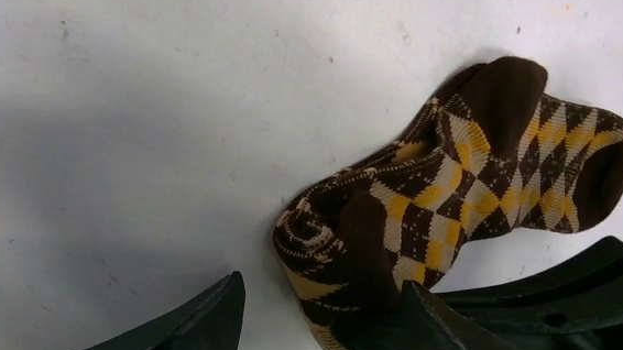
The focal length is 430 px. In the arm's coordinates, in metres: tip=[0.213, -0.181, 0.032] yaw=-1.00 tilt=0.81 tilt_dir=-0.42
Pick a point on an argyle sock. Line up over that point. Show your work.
Argyle sock: pixel (495, 157)
Going straight down, the gripper lands at: (310, 278)
Offset right in the picture ≈ 0.106 m
Offset up in the picture ≈ 0.025 m
Picture right, in the arm's axes = (cos(yaw), sin(yaw)) = (cos(-1.00), sin(-1.00)) = (0.540, -0.841)
Picture up, in the arm's axes = (-sin(yaw), cos(yaw)) = (0.841, 0.540)
Move = offset right * picture right + offset up * picture up = 0.106 * (0.540, -0.841) + 0.025 * (0.841, 0.540) = (0.078, -0.076) m
New position = tip + move = (0.213, -0.181) + (0.078, -0.076) = (0.291, -0.257) m
Length of the move = sqrt(0.078^2 + (-0.076)^2) = 0.109 m
Already lined up (within 0.02 m)? 0.109 >= 0.02, so no
